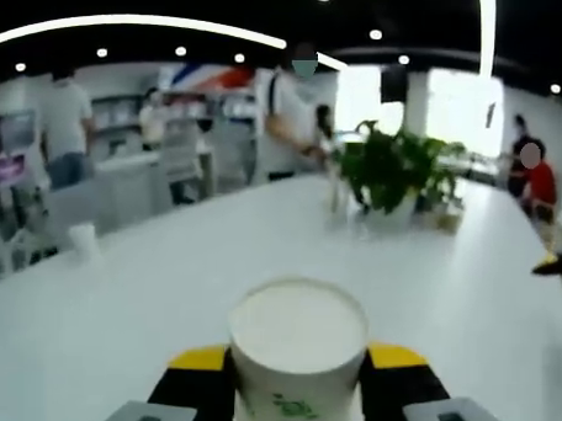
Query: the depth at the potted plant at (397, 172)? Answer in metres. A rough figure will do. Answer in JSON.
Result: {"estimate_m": 0.64}
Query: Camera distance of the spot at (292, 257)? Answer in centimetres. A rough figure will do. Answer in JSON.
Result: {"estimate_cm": 57}
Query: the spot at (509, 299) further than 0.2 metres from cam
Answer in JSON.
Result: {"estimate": true}
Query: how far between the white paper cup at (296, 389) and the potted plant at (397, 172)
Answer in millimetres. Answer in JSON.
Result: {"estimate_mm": 658}
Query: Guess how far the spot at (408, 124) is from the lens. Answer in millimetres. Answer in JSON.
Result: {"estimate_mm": 4973}
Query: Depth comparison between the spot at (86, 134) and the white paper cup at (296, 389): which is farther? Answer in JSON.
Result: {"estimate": "spot at (86, 134)"}
